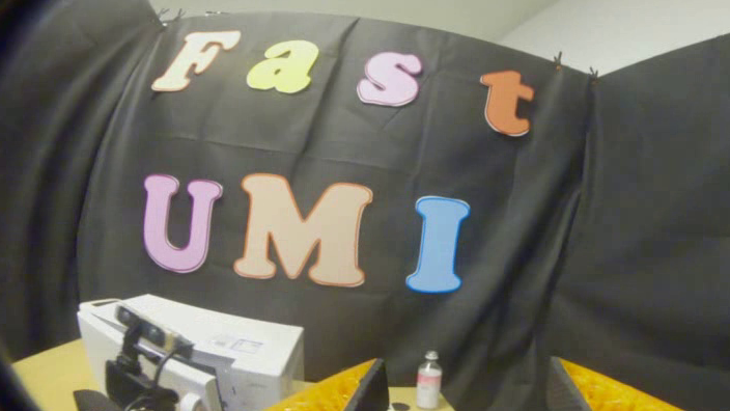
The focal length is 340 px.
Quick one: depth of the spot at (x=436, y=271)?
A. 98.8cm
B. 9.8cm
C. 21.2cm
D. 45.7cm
A

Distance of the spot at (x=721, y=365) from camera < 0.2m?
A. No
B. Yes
A

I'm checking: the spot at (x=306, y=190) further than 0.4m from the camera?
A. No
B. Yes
B

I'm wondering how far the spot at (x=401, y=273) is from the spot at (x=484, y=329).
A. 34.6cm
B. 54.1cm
A

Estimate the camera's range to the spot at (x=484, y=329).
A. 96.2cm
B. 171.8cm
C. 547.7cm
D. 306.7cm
A

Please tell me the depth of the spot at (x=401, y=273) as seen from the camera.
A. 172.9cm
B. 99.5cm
B

